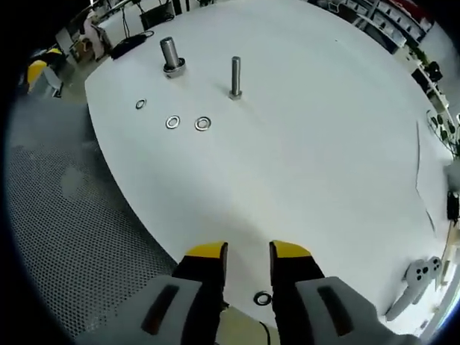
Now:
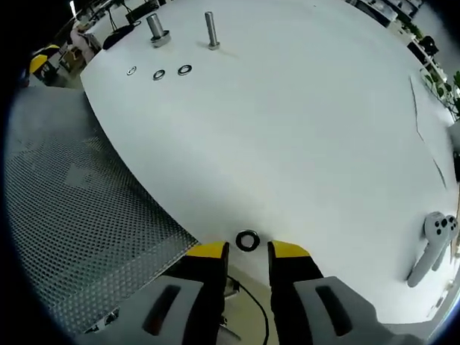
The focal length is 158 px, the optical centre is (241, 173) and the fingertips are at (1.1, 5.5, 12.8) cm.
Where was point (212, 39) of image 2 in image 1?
[235, 87]
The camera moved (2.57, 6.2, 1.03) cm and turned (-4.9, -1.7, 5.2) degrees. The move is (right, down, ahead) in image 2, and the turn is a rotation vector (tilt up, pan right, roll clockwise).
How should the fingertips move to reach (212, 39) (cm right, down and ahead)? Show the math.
Match in image 1: (235, 87)
Lens distortion: too large to triangulate
Estimated depth ≈ 15.3 cm
Right of the camera ≈ -3.9 cm
Down from the camera ≈ -18.1 cm
From the fingertips = (right, down, depth) − fingertips = (-3.9, -18.1, 15.3) − (1.1, 5.5, 12.8) = (-5.0, -23.6, 2.5) cm
Between the fingers? no
